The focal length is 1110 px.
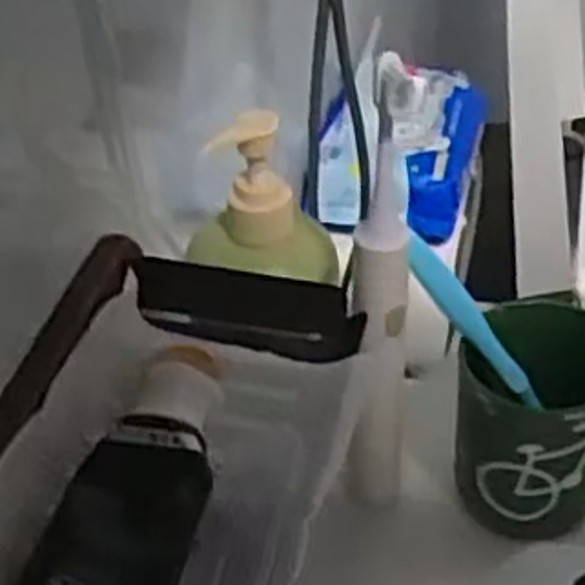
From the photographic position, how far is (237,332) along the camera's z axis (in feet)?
1.62

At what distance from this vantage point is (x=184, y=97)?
2.704 ft

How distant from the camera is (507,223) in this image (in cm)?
153.3

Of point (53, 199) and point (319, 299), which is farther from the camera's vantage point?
point (53, 199)

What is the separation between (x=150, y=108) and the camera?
2.700ft

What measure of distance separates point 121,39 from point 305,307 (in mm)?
349

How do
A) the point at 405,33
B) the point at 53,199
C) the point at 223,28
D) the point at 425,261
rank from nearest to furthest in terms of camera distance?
the point at 425,261, the point at 53,199, the point at 223,28, the point at 405,33

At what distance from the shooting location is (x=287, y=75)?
82.1 cm

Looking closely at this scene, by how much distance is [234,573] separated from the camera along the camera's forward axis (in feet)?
1.29

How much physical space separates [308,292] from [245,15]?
326mm

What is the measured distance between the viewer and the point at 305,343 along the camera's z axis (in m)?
0.49

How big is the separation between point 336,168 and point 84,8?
21.3 centimetres

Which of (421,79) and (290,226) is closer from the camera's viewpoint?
(290,226)

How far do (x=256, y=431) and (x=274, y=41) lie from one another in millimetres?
414

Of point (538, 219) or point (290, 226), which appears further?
point (538, 219)

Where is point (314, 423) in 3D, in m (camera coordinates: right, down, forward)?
(0.009, 0.054, 0.449)

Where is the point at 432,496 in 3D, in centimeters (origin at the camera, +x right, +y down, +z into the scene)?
(7.5, 11.0, 58.4)

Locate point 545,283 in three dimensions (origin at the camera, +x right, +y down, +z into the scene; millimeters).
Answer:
(428, -15, 1856)

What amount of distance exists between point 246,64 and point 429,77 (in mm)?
188

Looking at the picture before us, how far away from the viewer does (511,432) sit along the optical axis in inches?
19.84

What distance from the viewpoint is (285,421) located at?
0.45 meters

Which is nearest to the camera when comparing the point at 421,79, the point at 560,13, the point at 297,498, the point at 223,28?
the point at 297,498

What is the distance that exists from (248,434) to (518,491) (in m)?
0.16
